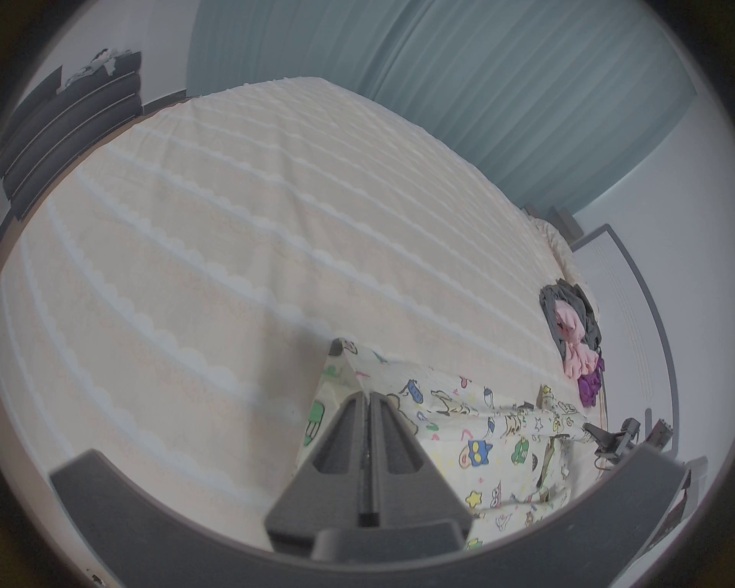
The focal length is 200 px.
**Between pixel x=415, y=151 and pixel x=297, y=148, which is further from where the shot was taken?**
pixel x=415, y=151

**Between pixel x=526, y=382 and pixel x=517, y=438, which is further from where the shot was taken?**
pixel x=526, y=382

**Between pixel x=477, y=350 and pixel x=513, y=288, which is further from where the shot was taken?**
pixel x=513, y=288

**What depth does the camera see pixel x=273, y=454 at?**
0.118 m

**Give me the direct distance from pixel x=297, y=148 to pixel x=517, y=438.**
0.591 m

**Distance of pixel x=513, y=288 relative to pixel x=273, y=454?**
0.531 m

